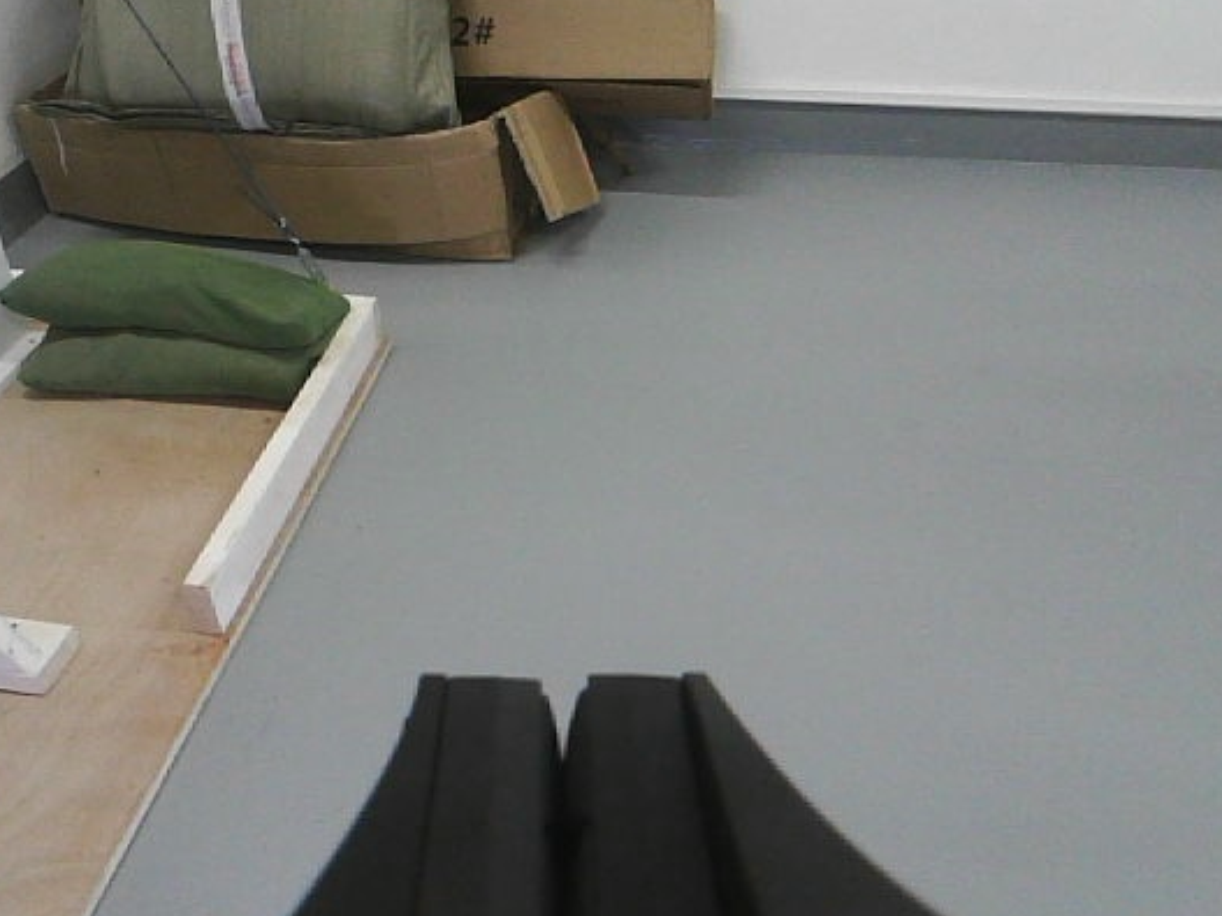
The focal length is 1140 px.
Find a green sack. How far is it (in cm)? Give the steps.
Position in the image: (107, 284)
Edge pixels: (21, 276), (346, 309)
Size in the image = sqrt((346 - 21)**2 + (309 - 276)**2) = 327 px
Real size ~ 46.8 cm
Depth = focal length * real size / size in the image = 1140 * 46.8 / 327 = 163.2 cm
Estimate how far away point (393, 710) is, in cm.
121.4
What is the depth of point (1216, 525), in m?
1.46
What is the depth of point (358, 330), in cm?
172.2
